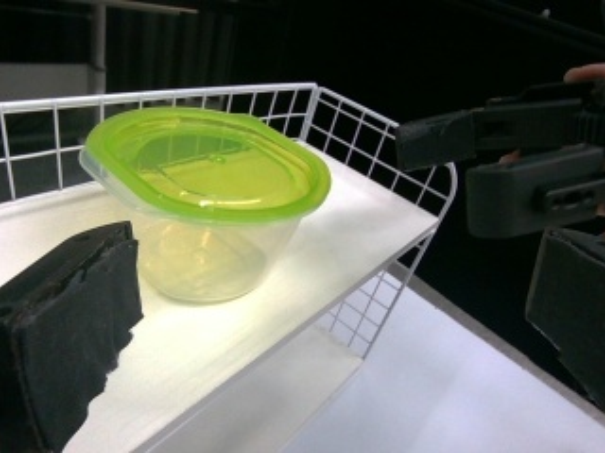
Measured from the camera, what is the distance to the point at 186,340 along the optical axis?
0.17 meters

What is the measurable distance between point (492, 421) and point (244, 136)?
405 millimetres

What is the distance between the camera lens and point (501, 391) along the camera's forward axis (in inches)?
18.60

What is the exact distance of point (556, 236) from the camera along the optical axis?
0.282 ft

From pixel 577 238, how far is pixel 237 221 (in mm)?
104

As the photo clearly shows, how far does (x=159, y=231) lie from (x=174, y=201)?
1.9 centimetres

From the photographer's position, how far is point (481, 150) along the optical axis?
0.690ft

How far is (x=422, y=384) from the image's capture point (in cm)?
45.1

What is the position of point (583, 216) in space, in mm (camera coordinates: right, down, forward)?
(90, -3, 133)

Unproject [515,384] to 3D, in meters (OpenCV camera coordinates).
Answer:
(0.252, 0.187, 0.488)

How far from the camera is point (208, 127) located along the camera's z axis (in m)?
0.22

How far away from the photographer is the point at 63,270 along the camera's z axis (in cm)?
6.0

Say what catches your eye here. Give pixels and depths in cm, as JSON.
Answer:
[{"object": "container", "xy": [203, 246], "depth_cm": 16.4}]

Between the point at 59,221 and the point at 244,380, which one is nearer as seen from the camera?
the point at 59,221

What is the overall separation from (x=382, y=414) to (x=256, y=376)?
133mm

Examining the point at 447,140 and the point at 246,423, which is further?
the point at 246,423

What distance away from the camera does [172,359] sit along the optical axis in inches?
6.51

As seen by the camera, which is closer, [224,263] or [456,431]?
[224,263]
